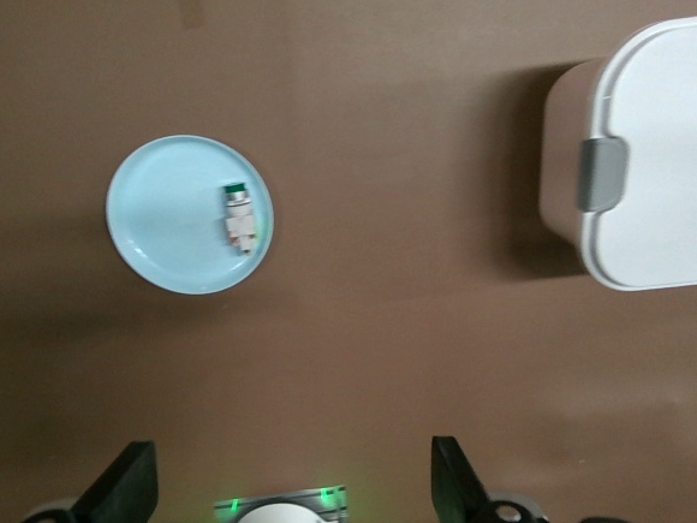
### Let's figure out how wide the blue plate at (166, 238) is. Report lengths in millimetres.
189 mm

